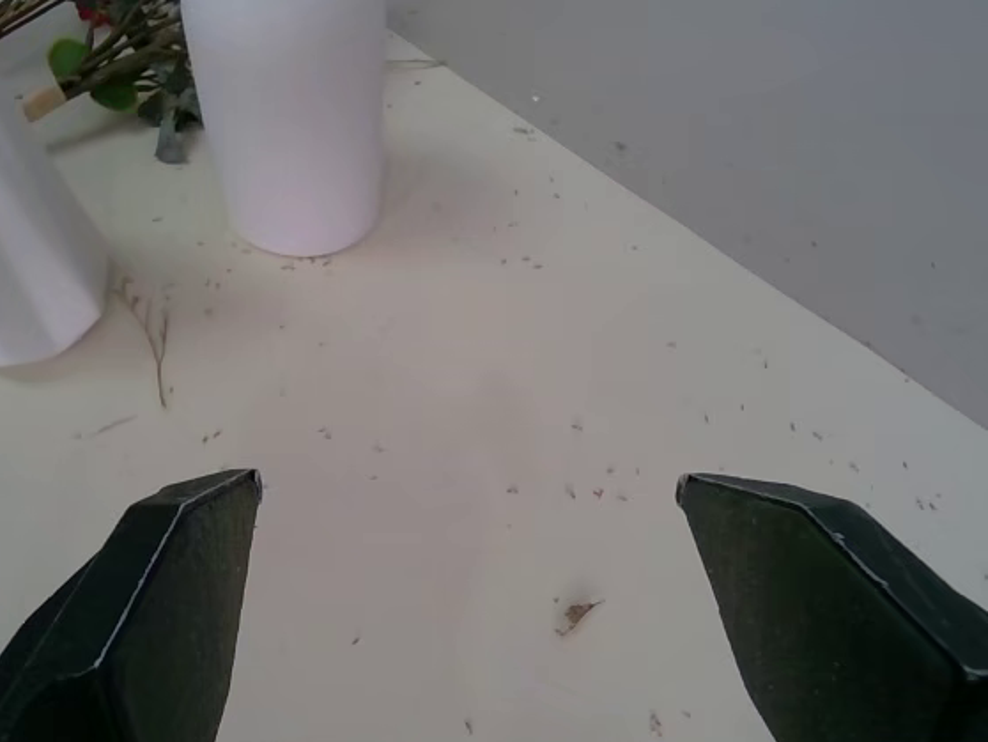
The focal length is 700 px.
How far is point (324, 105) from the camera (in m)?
0.263
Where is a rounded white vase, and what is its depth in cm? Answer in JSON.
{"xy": [285, 69], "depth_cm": 24.9}
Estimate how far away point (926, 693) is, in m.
0.060
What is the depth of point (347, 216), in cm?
30.9
